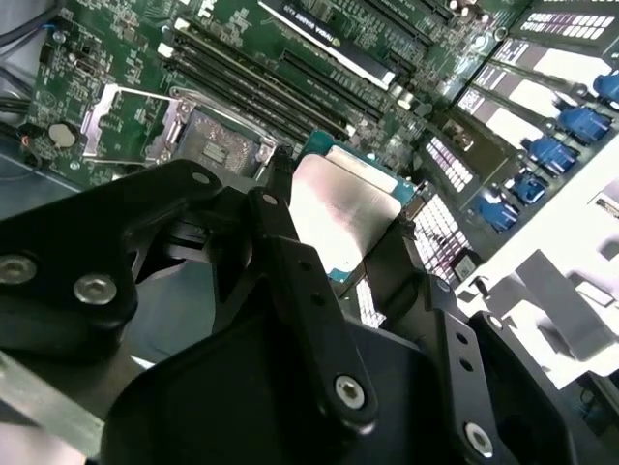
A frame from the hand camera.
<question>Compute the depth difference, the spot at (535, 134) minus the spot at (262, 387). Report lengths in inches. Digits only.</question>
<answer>6.1</answer>
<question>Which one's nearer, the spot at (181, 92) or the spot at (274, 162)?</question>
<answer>spot at (274, 162)</answer>
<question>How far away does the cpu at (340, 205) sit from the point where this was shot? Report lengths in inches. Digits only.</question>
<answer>5.7</answer>
